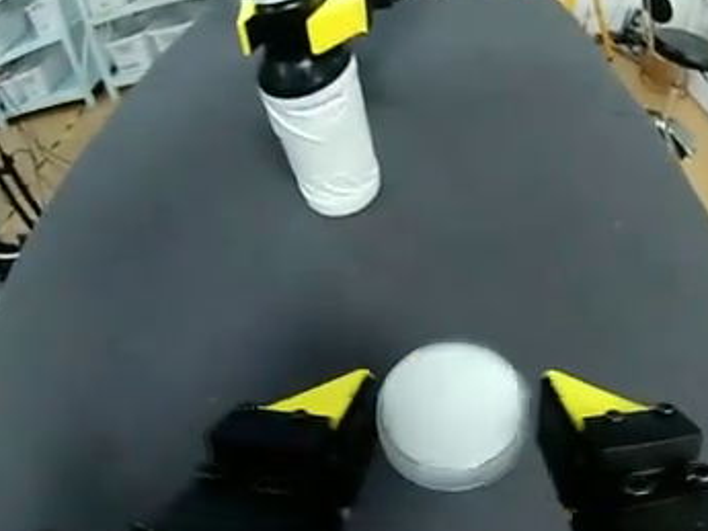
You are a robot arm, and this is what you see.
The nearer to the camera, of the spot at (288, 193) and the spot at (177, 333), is the spot at (177, 333).
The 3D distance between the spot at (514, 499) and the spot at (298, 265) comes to twenty-one centimetres.
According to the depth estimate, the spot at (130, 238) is thirty-six centimetres from the camera.
